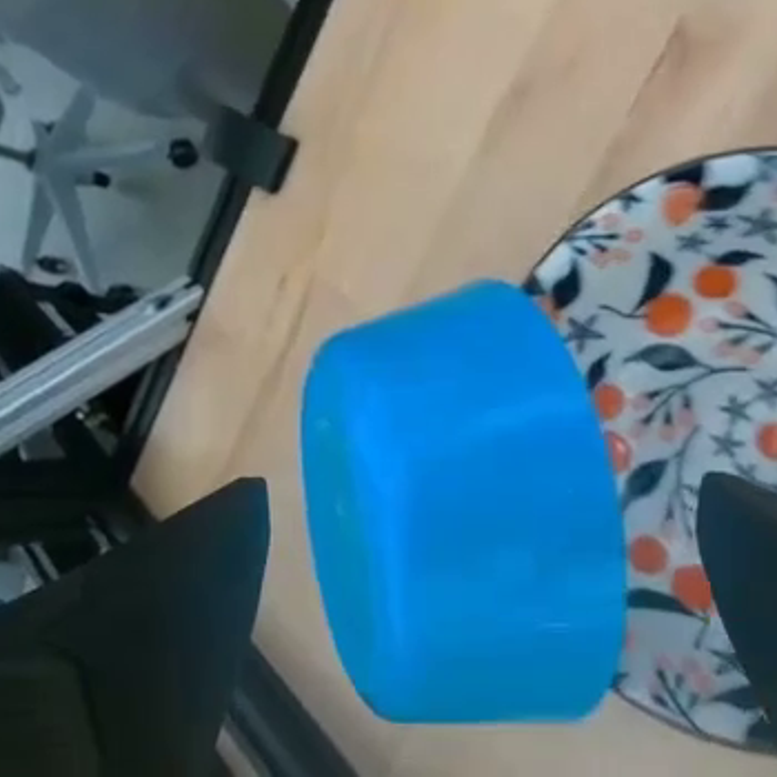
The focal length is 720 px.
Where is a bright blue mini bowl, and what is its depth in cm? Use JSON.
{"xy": [458, 476], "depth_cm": 14.8}
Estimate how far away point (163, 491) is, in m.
0.356
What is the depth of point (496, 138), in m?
0.251
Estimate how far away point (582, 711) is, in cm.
16.4
